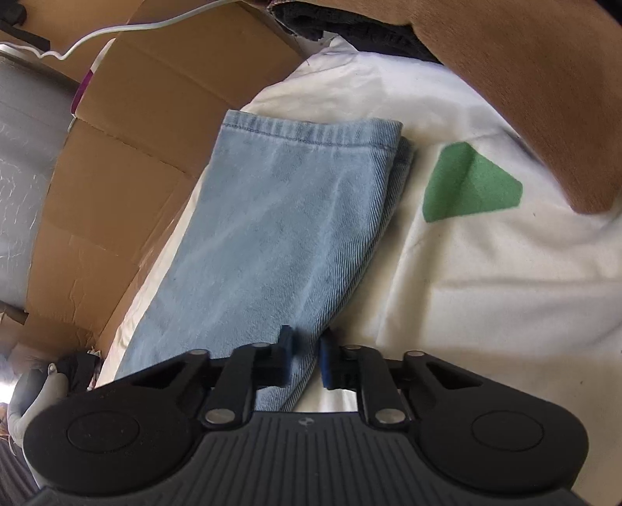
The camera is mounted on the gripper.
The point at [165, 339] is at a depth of 25.8 centimetres.
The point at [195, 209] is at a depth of 28.7 centimetres.
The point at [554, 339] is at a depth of 8.5 centimetres.
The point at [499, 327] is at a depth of 10.3 centimetres.
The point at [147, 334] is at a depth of 29.0 centimetres.
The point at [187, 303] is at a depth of 25.4 centimetres.
